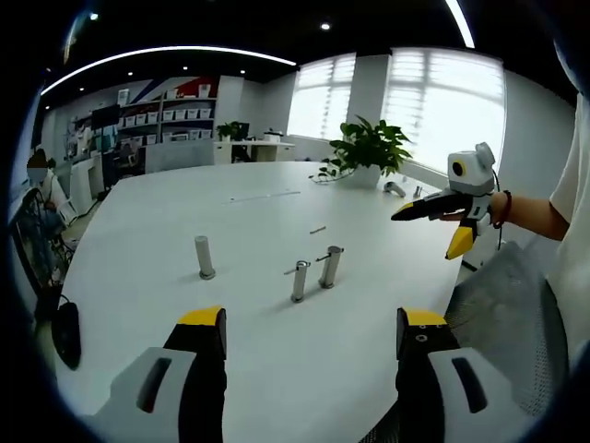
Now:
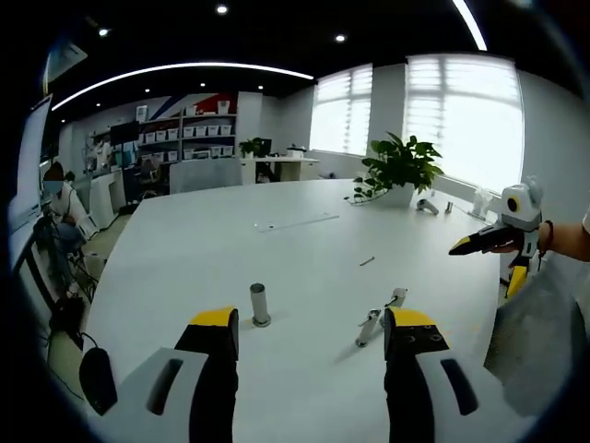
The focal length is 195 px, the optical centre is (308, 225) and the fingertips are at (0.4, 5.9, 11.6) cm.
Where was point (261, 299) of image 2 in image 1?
[205, 252]
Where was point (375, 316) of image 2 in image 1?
[304, 268]
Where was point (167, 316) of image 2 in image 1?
[132, 274]
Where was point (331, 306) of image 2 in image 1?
[273, 265]
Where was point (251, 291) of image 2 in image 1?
[195, 243]
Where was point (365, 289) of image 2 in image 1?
[310, 251]
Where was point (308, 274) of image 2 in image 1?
[258, 238]
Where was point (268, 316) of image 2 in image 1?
[213, 269]
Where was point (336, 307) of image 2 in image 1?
[278, 266]
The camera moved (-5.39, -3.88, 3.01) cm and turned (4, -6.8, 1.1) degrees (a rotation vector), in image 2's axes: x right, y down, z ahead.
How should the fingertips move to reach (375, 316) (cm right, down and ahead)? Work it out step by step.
In image 1: (304, 268)
Lens distortion: too large to triangulate
Estimated depth: about 19.7 cm
Right of the camera: about 7.7 cm
Down from the camera: about 10.4 cm
From the fingertips = (right, down, depth) - fingertips = (7.7, 10.4, 19.7) - (0.4, 5.9, 11.6) = (7.3, 4.5, 8.1) cm
Between the fingers? no
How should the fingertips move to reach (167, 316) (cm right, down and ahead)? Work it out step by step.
In image 1: (132, 274)
Lens distortion: too large to triangulate
Estimated depth: about 21.5 cm
Right of the camera: about -21.6 cm
Down from the camera: about 13.9 cm
From the fingertips = (right, down, depth) - fingertips = (-21.6, 13.9, 21.5) - (0.4, 5.9, 11.6) = (-22.0, 8.0, 9.9) cm
Between the fingers? no
